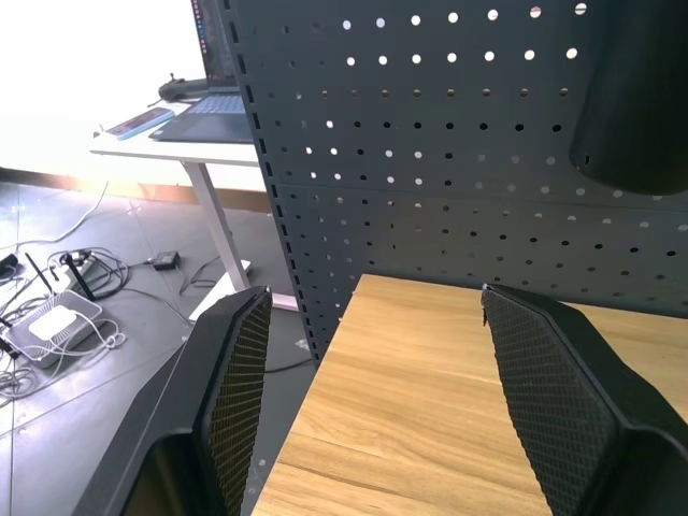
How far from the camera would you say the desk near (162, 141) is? 0.906 meters, roughly.
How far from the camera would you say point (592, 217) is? 0.328 meters, roughly.
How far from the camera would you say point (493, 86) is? 0.290 meters, roughly.
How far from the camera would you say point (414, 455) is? 0.296 meters, roughly.
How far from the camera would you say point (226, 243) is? 1.238 meters, roughly.
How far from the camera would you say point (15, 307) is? 1.682 meters, roughly.
